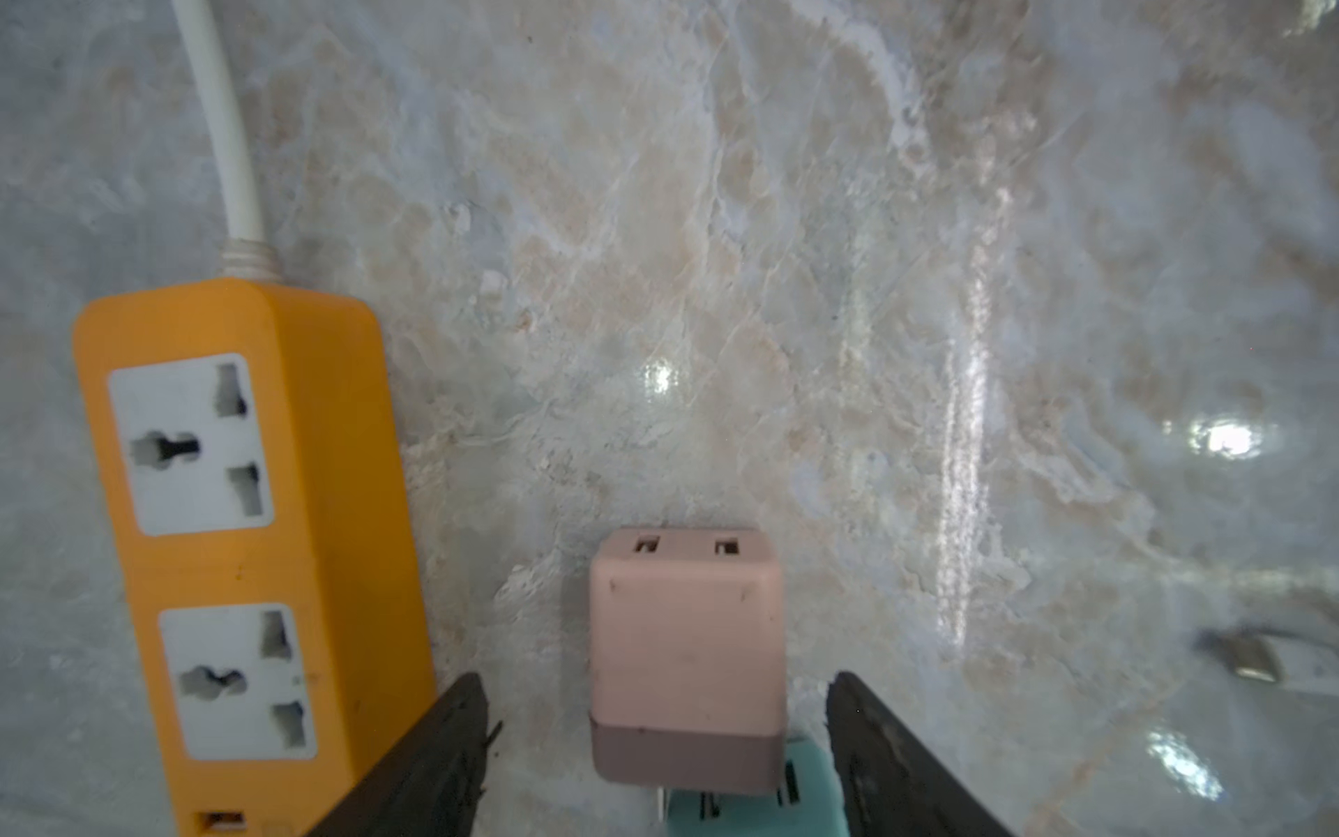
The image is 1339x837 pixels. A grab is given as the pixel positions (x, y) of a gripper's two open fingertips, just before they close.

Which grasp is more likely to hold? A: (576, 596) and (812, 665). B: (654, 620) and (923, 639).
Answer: A

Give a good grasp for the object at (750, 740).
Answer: [[567, 623], [824, 635]]

